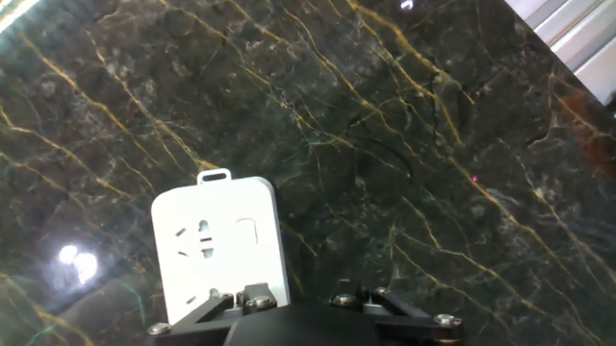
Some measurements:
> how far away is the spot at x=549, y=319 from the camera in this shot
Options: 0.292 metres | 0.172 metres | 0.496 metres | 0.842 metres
0.292 metres
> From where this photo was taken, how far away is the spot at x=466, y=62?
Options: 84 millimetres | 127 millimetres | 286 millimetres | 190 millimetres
286 millimetres
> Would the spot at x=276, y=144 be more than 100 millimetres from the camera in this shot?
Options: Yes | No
Yes
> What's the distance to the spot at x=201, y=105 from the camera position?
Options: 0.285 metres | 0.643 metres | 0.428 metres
0.285 metres
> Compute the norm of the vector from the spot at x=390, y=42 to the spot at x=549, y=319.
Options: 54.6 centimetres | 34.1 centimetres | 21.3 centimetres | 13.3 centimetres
21.3 centimetres
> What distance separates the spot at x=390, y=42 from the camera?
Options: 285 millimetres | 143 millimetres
285 millimetres
